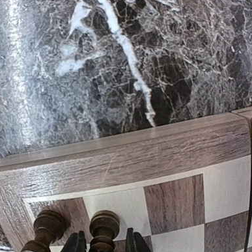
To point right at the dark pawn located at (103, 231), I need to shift 0.001m to the left and 0.002m up.
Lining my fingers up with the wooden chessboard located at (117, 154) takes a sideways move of 0.005m to the right.
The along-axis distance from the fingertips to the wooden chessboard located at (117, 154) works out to 0.023m.
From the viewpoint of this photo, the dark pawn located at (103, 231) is 0.097m away.
